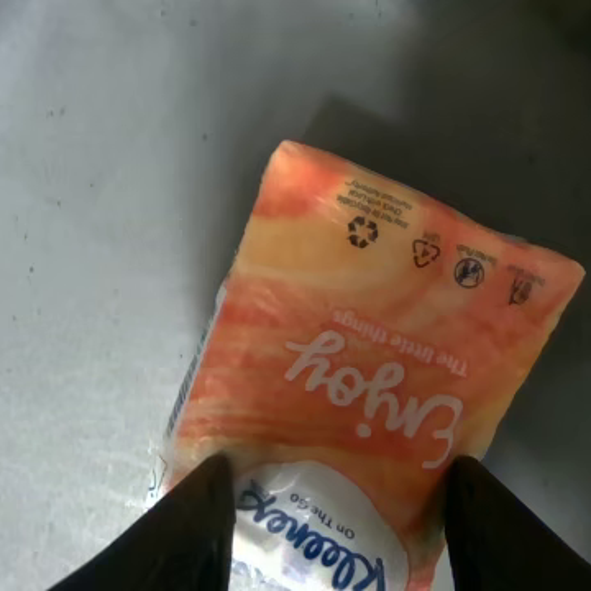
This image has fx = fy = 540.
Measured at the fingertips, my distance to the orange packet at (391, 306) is 4 cm.
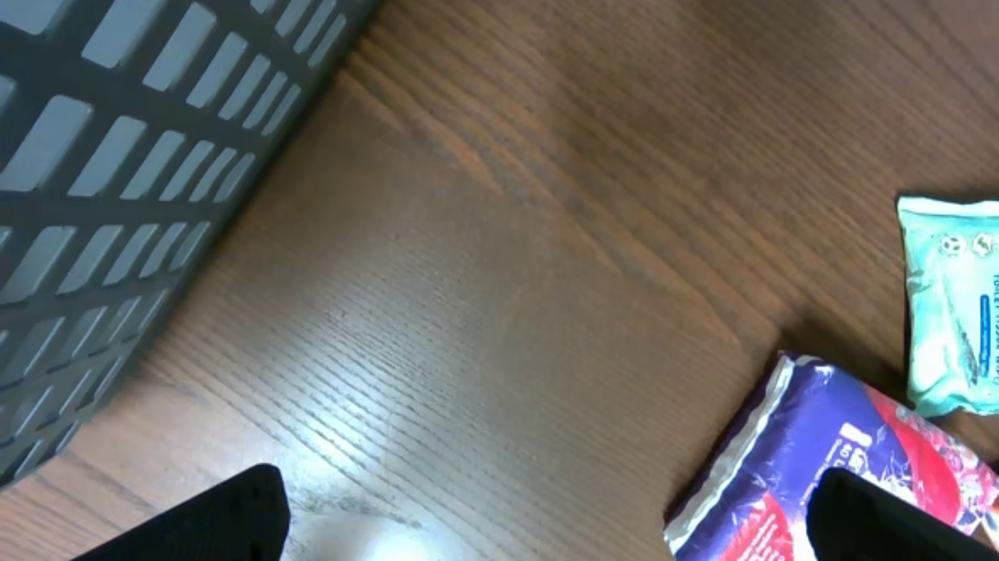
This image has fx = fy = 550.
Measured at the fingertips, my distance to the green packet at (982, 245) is 33 cm.
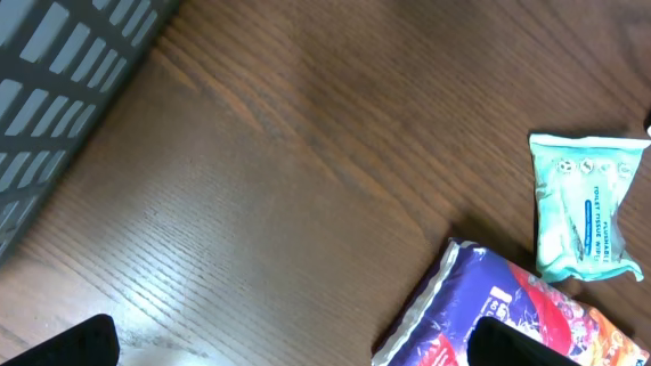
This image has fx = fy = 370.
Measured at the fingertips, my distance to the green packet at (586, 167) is 31 cm.
